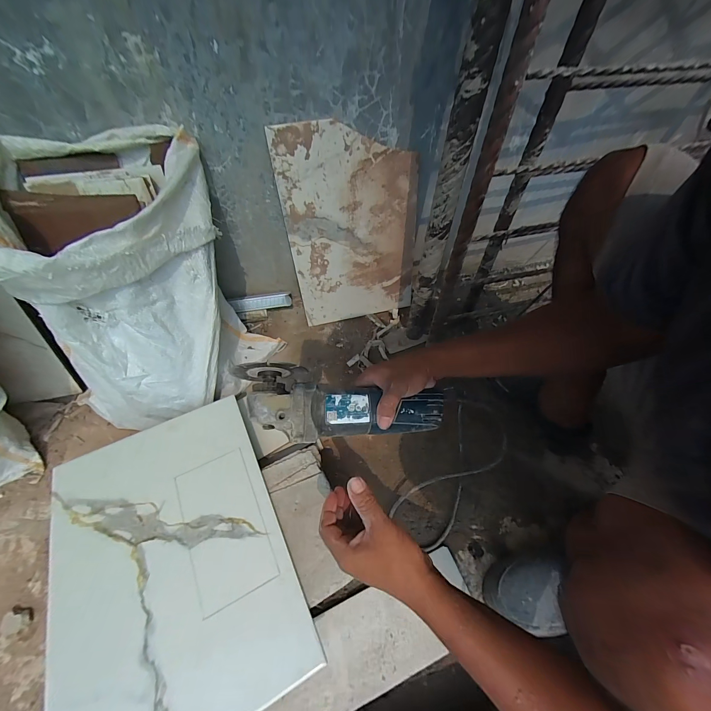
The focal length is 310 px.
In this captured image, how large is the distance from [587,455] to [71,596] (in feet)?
2.814

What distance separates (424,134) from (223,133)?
0.345 m

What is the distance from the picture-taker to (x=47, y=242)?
0.450m

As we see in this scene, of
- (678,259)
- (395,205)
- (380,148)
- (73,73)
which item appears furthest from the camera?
(395,205)

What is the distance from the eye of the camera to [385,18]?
1.449 feet

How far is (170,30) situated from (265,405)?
48.7 cm

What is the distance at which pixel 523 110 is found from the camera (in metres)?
0.554

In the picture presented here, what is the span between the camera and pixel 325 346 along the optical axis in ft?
2.417

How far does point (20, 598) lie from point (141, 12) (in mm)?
822

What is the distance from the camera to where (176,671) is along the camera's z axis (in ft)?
1.196

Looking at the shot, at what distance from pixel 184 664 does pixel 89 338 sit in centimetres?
45.2

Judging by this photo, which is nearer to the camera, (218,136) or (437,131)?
(218,136)

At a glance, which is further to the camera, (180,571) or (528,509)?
(528,509)

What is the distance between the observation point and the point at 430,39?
0.462m

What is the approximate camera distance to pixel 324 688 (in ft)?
1.354

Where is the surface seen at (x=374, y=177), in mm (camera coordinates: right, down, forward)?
(36, -330, 572)

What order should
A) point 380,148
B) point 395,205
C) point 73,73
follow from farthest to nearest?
point 395,205
point 380,148
point 73,73

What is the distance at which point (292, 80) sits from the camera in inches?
17.86

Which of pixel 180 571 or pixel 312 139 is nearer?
pixel 180 571

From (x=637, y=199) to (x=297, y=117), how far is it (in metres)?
0.483

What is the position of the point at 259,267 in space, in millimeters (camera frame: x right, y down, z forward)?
(-218, -200, 706)

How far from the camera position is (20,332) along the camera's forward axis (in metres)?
0.551

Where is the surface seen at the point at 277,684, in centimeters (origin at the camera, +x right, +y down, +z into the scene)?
(-9.1, 38.6, 36.2)
